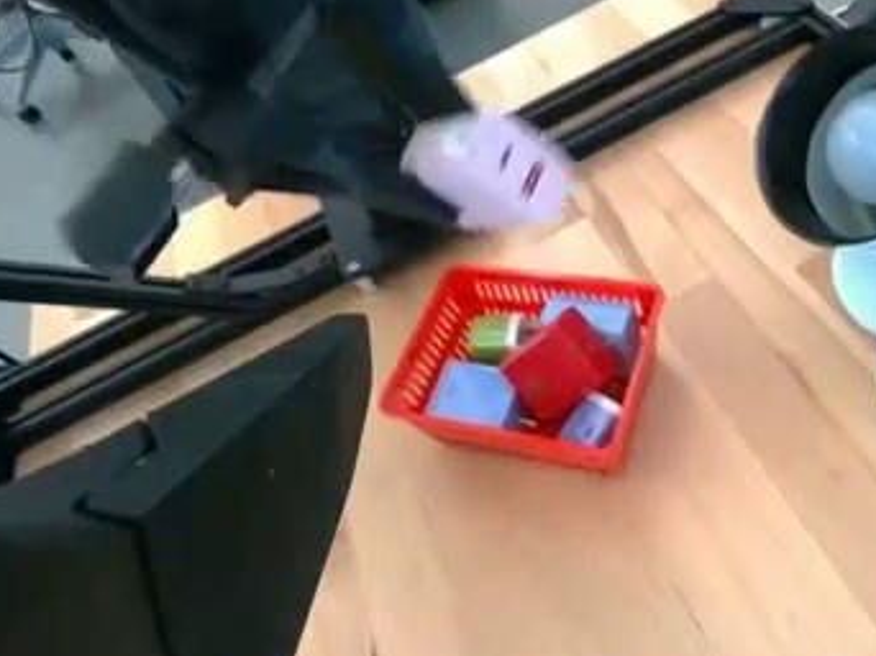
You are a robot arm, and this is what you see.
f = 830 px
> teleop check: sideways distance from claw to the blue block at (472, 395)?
Left 64 millimeters.
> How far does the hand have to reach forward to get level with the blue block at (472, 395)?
344 millimeters.
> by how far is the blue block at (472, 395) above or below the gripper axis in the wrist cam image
Down 234 millimeters.
